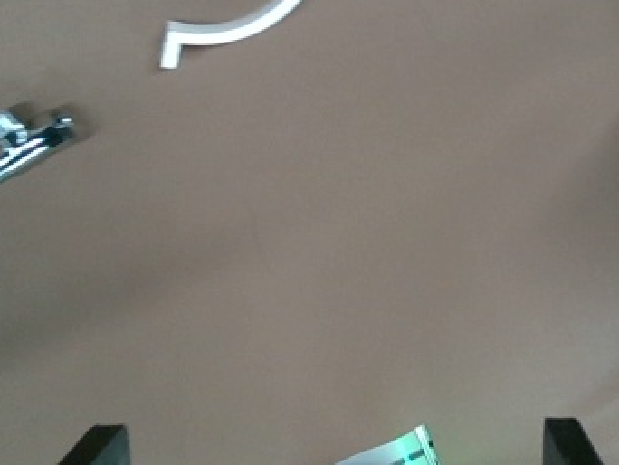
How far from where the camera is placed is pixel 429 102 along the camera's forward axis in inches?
19.91

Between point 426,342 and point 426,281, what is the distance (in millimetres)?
59

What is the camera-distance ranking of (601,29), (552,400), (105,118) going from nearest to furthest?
1. (105,118)
2. (601,29)
3. (552,400)

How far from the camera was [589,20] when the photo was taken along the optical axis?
19.65 inches

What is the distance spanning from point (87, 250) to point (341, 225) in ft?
0.594

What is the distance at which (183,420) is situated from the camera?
58.6 centimetres

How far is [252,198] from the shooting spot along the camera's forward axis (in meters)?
0.515

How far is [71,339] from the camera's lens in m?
0.538

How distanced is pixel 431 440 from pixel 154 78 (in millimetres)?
401

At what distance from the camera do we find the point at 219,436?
1.968 ft

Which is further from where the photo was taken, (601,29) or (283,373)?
(283,373)

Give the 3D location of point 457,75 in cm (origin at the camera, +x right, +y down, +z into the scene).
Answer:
(10.8, -11.6, 50.0)

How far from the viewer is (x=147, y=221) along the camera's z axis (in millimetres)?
509

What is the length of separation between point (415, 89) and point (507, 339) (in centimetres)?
24.8

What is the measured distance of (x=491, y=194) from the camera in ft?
1.797

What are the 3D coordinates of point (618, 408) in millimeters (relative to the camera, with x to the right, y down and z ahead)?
(303, 173, 674)

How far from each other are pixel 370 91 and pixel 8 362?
1.069 feet

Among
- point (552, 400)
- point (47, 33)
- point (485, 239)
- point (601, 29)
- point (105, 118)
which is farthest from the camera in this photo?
point (552, 400)

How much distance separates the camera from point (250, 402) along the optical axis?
59.1cm

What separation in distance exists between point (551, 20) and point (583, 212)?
168mm

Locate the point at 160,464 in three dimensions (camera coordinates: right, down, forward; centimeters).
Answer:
(-11.9, 18.7, 60.1)

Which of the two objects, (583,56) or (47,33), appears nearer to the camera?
(47,33)

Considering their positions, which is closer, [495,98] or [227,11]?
[227,11]
